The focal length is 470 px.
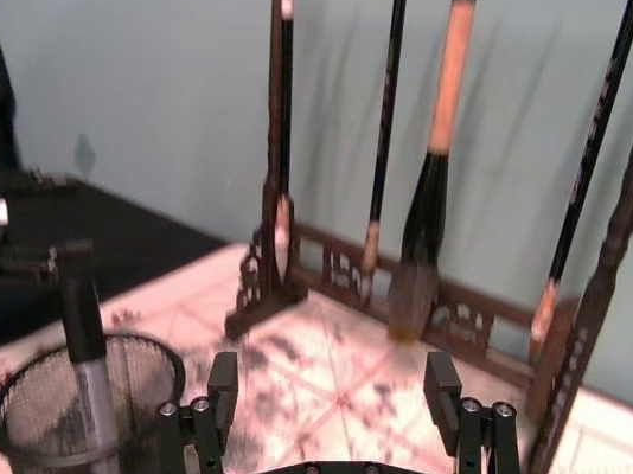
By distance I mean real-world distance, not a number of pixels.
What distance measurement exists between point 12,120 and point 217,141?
524 millimetres

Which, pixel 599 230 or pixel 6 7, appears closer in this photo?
pixel 599 230

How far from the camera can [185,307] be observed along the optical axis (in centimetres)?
45.1

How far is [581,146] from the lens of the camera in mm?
338

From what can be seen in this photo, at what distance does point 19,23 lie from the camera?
0.724m

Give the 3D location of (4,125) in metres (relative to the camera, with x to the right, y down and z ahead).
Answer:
(-0.559, -0.200, 0.814)

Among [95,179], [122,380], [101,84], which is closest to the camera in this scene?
[122,380]

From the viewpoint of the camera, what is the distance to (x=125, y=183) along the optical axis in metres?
0.687

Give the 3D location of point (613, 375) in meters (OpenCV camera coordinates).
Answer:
(0.233, 0.109, 0.371)

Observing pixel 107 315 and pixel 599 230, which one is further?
pixel 107 315

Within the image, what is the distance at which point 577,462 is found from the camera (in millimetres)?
312

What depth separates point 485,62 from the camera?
35.6 centimetres

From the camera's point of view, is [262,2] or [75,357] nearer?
[75,357]

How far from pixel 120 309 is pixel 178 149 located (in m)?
0.237

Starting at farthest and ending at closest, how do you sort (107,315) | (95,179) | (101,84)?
1. (95,179)
2. (101,84)
3. (107,315)

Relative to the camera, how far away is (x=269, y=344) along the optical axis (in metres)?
0.409

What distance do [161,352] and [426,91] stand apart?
11.43 inches

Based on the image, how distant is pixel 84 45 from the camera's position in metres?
0.643

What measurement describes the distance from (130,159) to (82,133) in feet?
0.404

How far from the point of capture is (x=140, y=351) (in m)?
0.267

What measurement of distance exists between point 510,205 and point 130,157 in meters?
0.514

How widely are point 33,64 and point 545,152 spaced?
0.772 m

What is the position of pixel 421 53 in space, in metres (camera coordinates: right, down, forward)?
(0.087, -0.152, 0.383)
